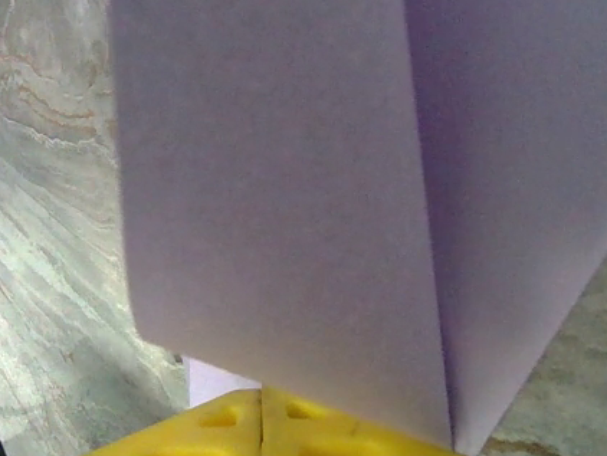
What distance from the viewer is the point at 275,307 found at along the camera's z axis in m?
0.081

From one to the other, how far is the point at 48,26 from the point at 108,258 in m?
0.054

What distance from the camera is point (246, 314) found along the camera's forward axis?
8.7 centimetres

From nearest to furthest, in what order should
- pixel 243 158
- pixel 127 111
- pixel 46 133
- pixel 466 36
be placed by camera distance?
pixel 466 36 → pixel 243 158 → pixel 127 111 → pixel 46 133

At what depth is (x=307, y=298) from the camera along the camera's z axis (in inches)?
3.01

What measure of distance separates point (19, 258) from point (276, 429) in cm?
13.7

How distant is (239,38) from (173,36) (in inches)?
0.65

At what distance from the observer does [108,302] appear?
0.135 m

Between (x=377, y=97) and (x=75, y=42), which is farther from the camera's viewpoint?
(x=75, y=42)

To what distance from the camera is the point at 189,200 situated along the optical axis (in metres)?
0.092

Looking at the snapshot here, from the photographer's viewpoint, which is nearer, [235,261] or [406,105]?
[406,105]

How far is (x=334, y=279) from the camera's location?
7.3 centimetres

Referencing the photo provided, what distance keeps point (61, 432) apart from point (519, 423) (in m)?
0.180

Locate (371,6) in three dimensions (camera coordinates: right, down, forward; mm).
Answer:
(7, -24, 61)

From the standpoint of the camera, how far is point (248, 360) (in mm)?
91

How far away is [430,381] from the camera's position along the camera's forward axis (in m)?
0.069

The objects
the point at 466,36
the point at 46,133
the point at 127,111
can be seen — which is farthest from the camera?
the point at 46,133

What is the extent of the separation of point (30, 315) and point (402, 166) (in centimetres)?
16.5

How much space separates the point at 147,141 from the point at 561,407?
7.3 cm

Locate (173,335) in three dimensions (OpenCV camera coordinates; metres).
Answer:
(-0.025, 0.021, 0.108)

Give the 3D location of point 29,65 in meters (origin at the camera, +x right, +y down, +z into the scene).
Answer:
(-0.068, -0.040, 0.132)

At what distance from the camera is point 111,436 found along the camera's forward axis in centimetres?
16.0

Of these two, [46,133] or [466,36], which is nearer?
[466,36]
